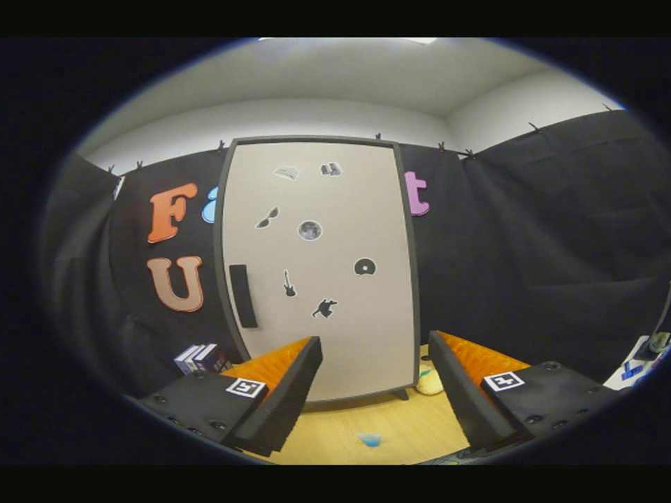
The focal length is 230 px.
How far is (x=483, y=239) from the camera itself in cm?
111.2

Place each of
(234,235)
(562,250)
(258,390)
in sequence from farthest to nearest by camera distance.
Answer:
(562,250)
(234,235)
(258,390)

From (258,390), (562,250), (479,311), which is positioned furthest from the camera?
(479,311)

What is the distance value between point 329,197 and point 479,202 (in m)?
1.11

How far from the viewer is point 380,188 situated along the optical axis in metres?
0.45

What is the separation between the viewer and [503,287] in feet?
3.22

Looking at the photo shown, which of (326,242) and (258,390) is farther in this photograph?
(326,242)

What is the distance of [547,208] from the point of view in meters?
0.74

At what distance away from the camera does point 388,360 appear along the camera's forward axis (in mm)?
430

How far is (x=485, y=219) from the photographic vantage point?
109.6 centimetres

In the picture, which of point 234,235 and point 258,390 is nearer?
point 258,390

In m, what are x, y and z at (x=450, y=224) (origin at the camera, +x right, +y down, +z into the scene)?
(0.609, -0.173, 1.108)

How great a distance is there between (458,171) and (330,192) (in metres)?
1.14

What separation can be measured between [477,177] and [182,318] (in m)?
1.79

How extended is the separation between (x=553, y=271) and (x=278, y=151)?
1.24 metres

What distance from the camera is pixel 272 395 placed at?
0.246 ft

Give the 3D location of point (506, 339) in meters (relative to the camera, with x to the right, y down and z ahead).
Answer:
(0.929, 0.566, 0.915)

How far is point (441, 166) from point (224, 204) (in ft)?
3.99

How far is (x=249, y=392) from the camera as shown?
7.0 cm

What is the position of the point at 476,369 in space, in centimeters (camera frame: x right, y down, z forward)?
(6.5, 6.5, 8.0)

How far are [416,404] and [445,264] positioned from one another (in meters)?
0.81

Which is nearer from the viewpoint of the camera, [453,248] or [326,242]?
[326,242]

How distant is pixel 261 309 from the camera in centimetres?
38.6
